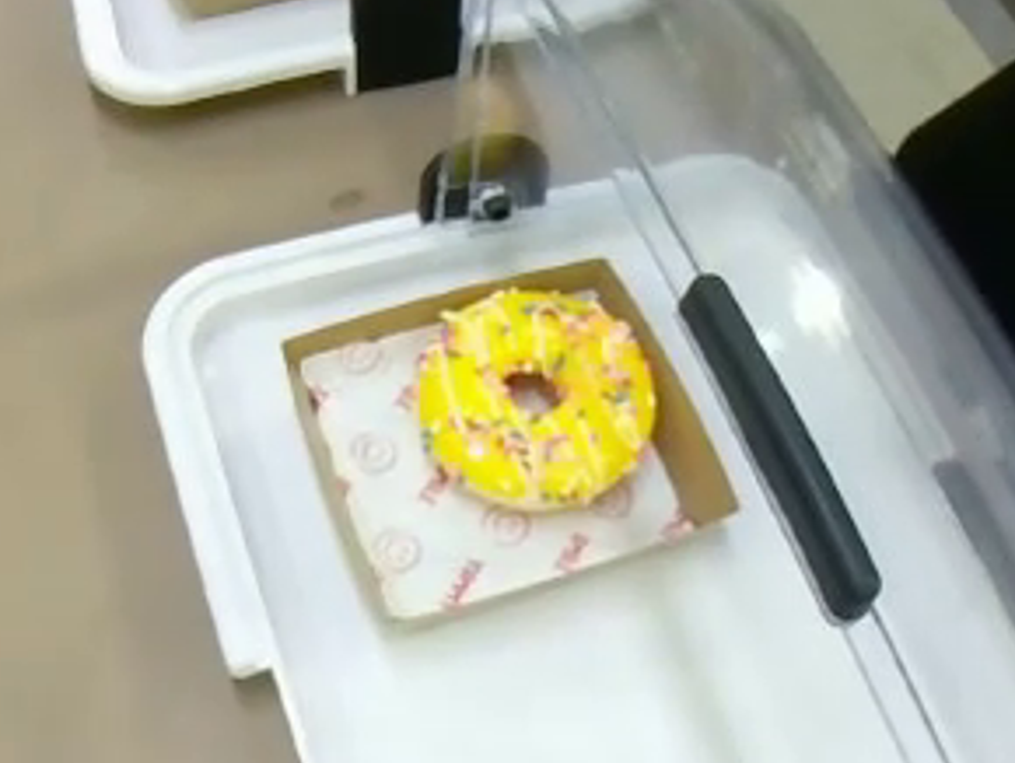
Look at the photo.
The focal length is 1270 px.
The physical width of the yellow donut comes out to 3.6 inches.
